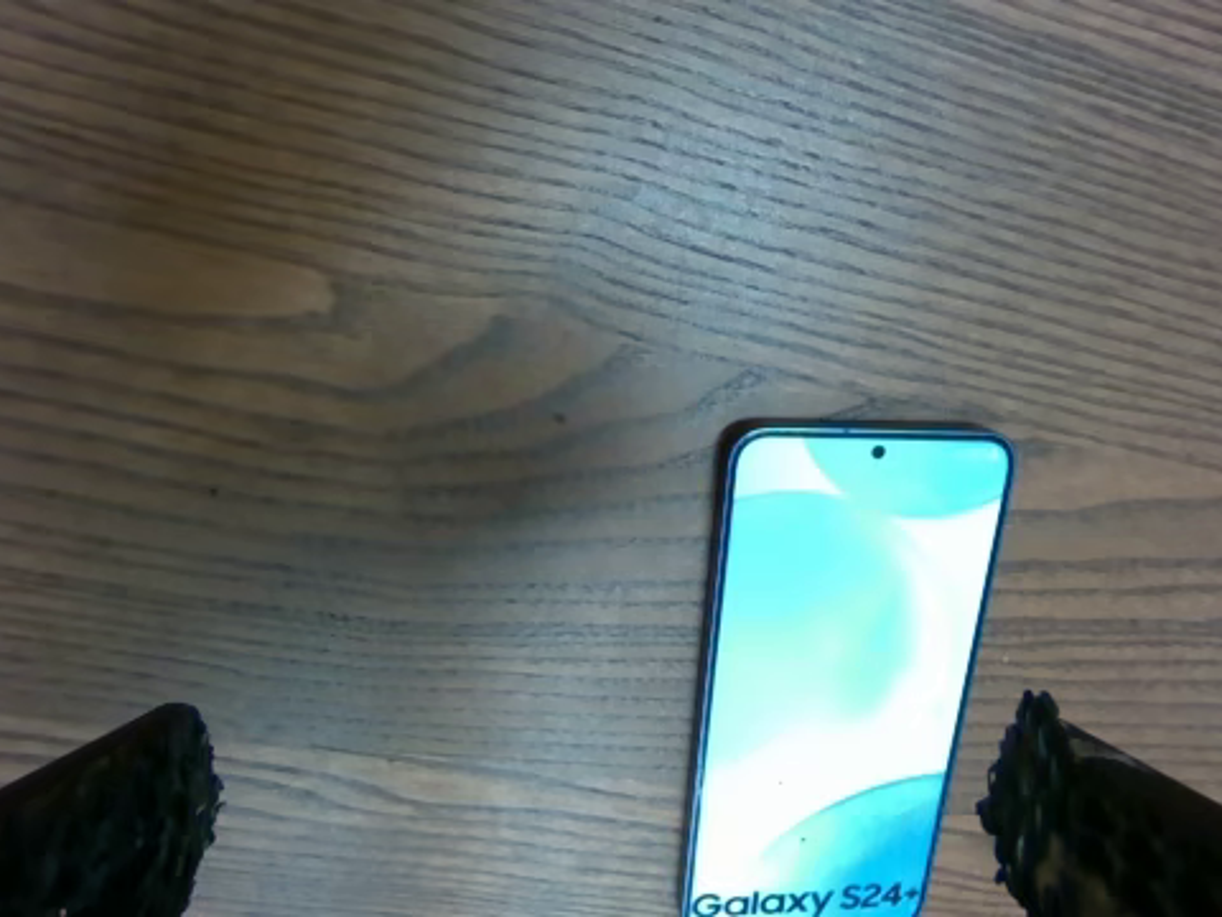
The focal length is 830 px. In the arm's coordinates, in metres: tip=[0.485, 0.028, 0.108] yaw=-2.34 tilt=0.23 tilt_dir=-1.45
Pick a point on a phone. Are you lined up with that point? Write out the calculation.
Phone: at (861, 505)
Where the gripper would land: (546, 473)
Offset right in the image ≈ 0.078 m
Offset up in the image ≈ -0.008 m
Image right, in the arm's axes = (cos(yaw), sin(yaw)) = (cos(-2.34), sin(-2.34)) = (-0.696, -0.718)
Image up, in the arm's axes = (-sin(yaw), cos(yaw)) = (0.718, -0.696)
Move = offset right × image right + offset up × image up = 0.078 × (-0.696, -0.718) + (-0.008) × (0.718, -0.696) = (-0.060, -0.050) m
New position = tip + move = (0.485, 0.028) + (-0.060, -0.050) = (0.425, -0.022) m
Length of the move = √((-0.060)² + (-0.050)²) = 0.078 m
Lined up (within 0.02 m)? 0.078 ≥ 0.02, so no
